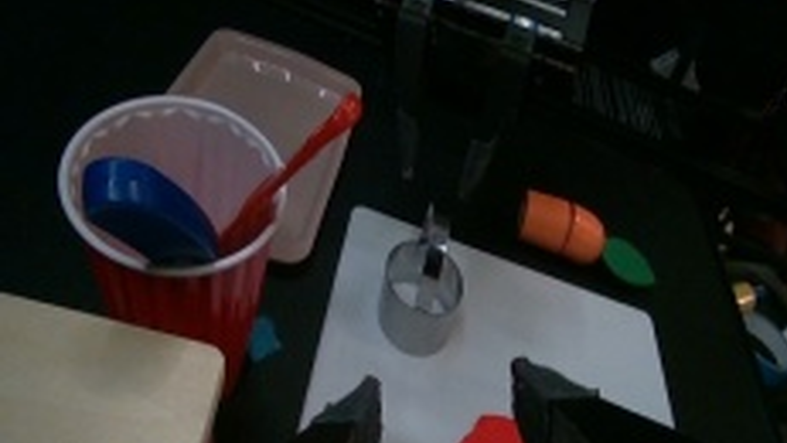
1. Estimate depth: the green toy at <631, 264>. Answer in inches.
~18.9 inches.
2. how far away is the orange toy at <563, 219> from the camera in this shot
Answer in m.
~0.444 meters.
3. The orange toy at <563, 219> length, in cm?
~7.4 centimeters.
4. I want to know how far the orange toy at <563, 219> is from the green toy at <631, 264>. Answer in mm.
~82 millimeters.
